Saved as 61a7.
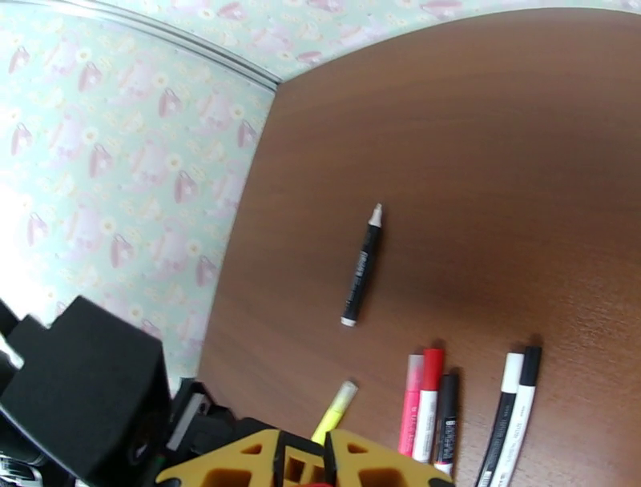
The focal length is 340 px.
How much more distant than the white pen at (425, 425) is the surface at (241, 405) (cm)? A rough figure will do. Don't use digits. twenty-five centimetres
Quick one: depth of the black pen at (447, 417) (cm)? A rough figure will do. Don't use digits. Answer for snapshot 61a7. twenty-five centimetres
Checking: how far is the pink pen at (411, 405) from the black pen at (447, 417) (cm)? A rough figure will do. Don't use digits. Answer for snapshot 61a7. four centimetres
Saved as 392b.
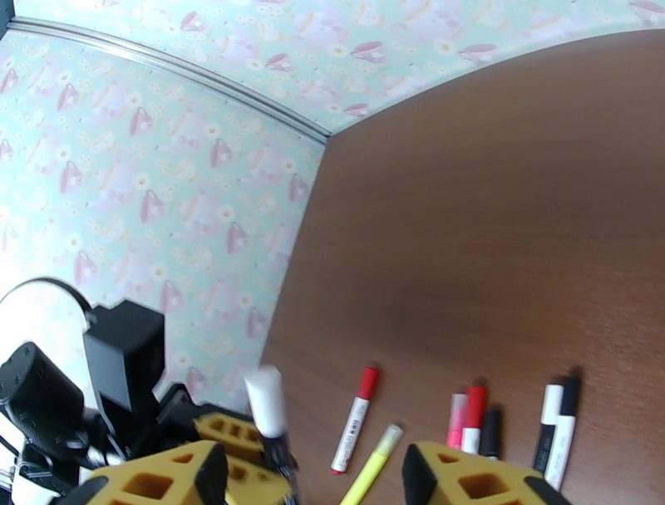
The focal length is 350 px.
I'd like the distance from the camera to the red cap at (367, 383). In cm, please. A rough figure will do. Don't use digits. forty-one centimetres
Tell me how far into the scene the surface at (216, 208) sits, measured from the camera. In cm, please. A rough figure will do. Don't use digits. seventy centimetres
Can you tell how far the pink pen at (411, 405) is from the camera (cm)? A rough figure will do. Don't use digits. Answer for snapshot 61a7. twenty-eight centimetres
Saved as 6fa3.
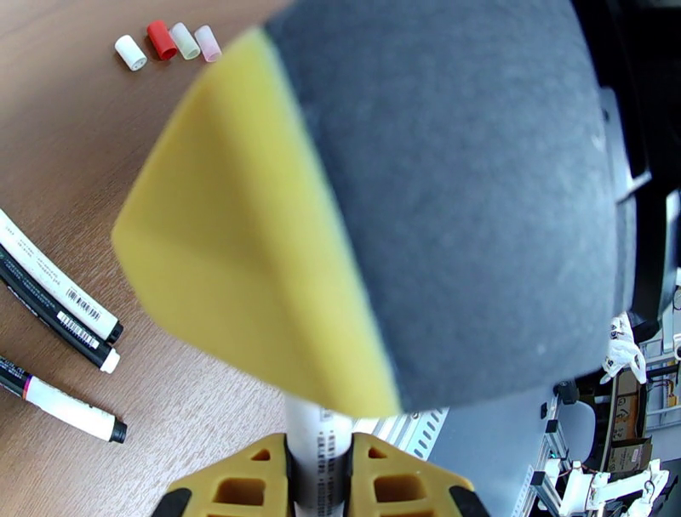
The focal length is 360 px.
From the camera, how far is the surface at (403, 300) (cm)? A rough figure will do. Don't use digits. three centimetres
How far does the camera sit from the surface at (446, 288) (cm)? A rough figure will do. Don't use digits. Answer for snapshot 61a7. thirty centimetres
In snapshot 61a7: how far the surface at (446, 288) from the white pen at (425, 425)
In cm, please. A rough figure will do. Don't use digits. thirteen centimetres
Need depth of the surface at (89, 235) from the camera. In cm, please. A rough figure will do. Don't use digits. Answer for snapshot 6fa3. eighteen centimetres
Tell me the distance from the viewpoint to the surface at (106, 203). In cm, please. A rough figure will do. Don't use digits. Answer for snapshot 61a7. fifty-six centimetres
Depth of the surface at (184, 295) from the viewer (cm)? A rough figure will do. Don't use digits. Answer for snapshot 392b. sixty-seven centimetres
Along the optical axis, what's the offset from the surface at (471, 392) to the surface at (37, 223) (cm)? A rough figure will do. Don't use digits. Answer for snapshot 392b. twenty-two centimetres
